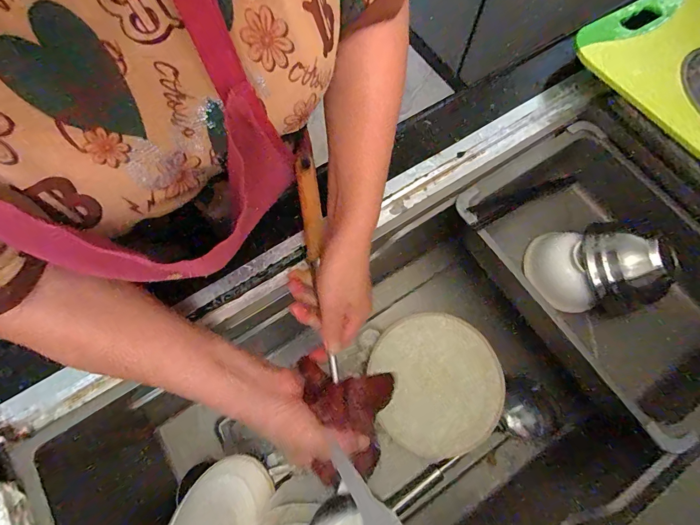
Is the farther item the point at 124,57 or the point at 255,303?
the point at 255,303

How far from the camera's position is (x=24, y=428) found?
1.084 feet

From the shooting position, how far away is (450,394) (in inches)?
20.24

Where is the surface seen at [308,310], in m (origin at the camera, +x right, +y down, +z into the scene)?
(-0.040, 0.047, 0.345)

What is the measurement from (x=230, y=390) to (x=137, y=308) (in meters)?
0.10

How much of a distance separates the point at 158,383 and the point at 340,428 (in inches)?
6.13

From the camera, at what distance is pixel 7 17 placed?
14.0cm

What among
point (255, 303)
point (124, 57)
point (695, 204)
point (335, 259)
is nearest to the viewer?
point (124, 57)

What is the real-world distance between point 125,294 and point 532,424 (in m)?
0.52

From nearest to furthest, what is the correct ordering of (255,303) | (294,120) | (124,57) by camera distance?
(124,57)
(294,120)
(255,303)

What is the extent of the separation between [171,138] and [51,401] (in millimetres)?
306

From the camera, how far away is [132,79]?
18.1 centimetres

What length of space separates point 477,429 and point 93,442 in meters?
0.46

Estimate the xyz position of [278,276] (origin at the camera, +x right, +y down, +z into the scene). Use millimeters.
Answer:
(-80, 16, 394)

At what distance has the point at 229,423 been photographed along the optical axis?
51.0cm

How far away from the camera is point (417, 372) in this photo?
0.53 meters

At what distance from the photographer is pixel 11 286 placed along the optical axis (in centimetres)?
23.1

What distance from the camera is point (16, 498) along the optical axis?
31.4 cm

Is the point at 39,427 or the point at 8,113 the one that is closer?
the point at 8,113

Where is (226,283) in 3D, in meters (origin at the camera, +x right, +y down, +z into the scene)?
(-0.132, 0.022, 0.377)

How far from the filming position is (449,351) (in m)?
0.54

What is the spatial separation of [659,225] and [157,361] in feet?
2.02

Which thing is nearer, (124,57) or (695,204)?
(124,57)
